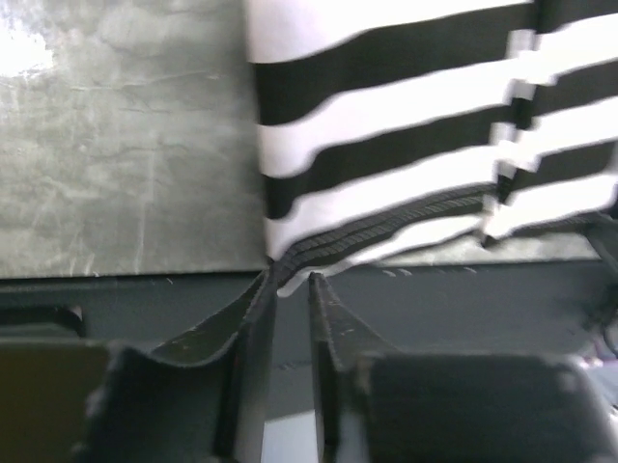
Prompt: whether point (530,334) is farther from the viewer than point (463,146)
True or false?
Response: true

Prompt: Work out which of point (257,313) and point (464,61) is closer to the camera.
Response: point (257,313)

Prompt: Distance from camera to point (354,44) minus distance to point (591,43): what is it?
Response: -3.8 centimeters

